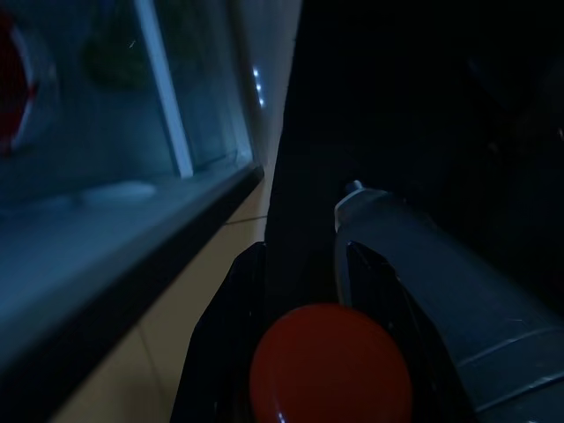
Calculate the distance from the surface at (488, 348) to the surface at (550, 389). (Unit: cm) 1.8 cm
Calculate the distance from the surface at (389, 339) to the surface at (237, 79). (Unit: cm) 59.9 cm
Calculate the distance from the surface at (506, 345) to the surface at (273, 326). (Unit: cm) 9.2 cm
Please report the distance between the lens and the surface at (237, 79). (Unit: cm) 60.5 cm
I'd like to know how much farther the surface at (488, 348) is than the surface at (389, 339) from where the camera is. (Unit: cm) 4.8 cm
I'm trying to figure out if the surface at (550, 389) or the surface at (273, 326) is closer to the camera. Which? the surface at (273, 326)
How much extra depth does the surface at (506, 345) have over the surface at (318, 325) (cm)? 4.8 cm
